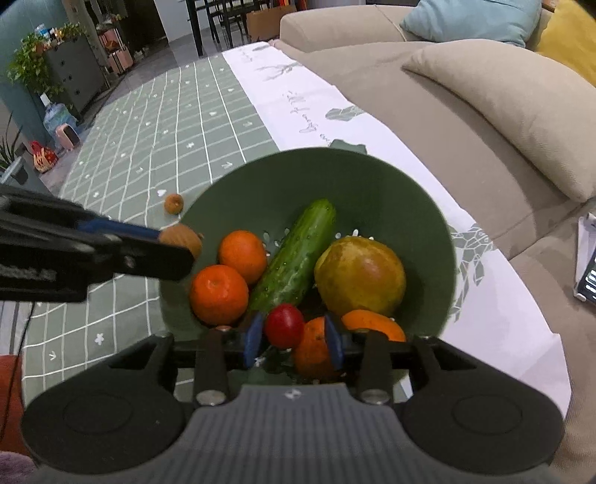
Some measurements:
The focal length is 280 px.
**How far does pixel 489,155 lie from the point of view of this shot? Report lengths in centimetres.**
30.1 centimetres.

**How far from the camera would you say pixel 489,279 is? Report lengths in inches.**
8.3 inches.

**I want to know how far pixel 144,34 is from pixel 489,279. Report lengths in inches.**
228.0 inches.

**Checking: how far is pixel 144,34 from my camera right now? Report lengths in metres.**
3.325 metres.

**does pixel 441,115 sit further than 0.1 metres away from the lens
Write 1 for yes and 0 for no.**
1

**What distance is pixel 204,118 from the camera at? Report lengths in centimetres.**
45.6 centimetres.

